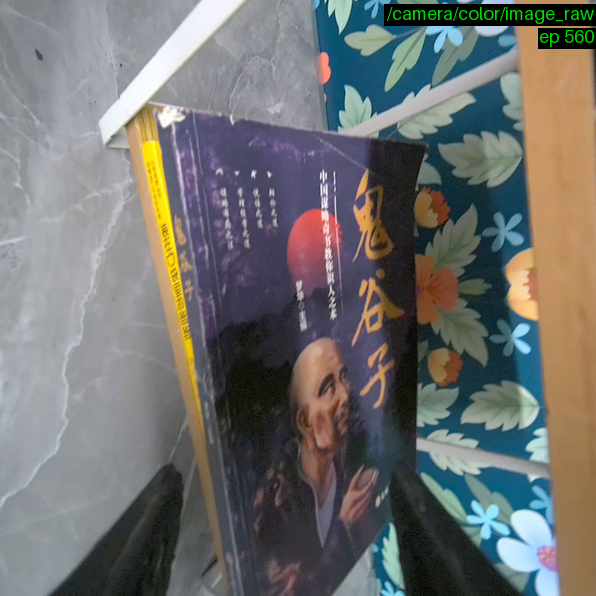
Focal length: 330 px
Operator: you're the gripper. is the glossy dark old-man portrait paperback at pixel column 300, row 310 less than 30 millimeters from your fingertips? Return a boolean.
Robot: False
